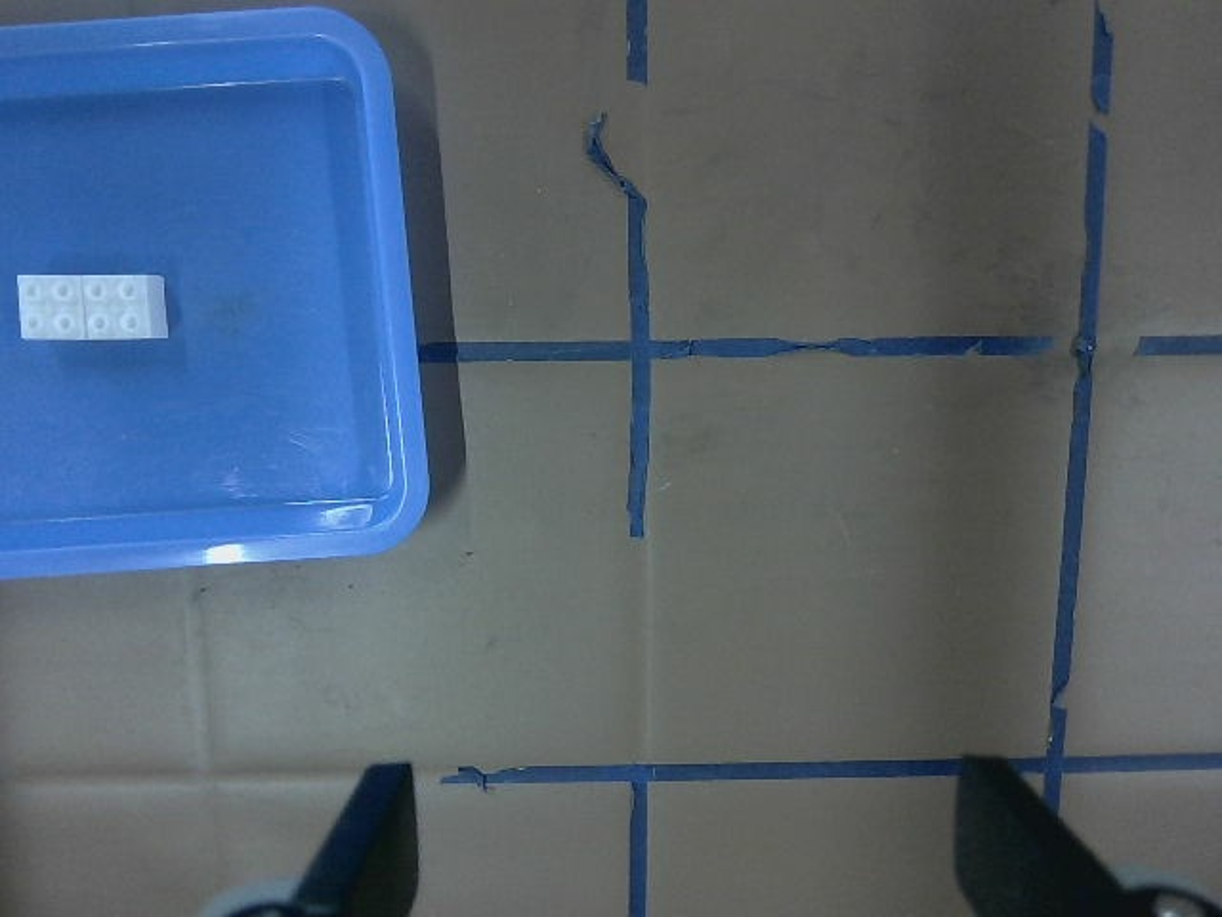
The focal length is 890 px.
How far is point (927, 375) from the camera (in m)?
0.472
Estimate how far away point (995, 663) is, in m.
0.496
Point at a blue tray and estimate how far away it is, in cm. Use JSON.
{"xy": [214, 151], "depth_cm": 45.1}
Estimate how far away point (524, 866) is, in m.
0.512
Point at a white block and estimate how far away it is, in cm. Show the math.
Location: (48, 297)
Endpoints: (20, 307), (83, 307)
Span in pixels = 83 − 20 = 63 px
True span ≈ 3.2 cm
Depth = focal length × true span / span in pixels = 890 × 3.2 / 63 = 45.2 cm
